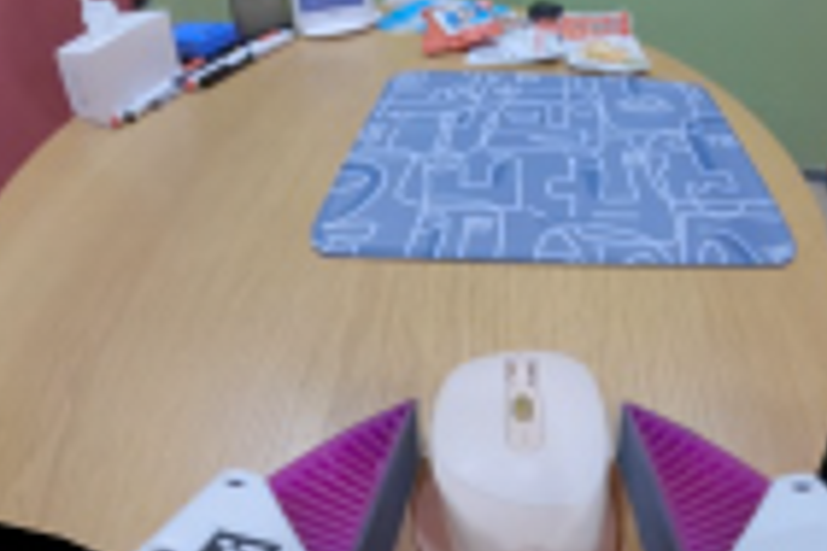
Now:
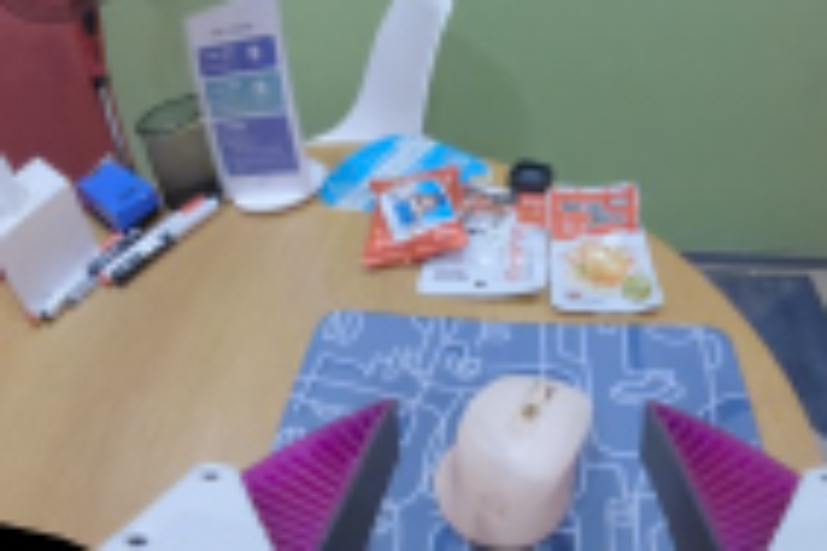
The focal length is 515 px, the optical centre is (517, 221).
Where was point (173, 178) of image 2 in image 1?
[249, 21]
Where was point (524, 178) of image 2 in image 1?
[541, 11]
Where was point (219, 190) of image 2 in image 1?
[292, 25]
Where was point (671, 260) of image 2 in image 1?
[658, 55]
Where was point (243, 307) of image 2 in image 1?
[324, 81]
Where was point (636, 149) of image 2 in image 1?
hidden
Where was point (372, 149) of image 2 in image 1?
[416, 2]
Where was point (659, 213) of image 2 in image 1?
hidden
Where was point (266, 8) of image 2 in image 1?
out of view
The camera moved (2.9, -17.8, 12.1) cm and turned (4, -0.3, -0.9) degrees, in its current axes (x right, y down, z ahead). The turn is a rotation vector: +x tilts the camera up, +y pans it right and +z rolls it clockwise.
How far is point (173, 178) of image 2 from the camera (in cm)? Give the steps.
In image 1: (249, 21)
Lens distortion: too large to triangulate
Depth ≈ 44.9 cm
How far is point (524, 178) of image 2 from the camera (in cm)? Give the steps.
In image 1: (541, 11)
Lens distortion: too large to triangulate
Depth ≈ 48.7 cm
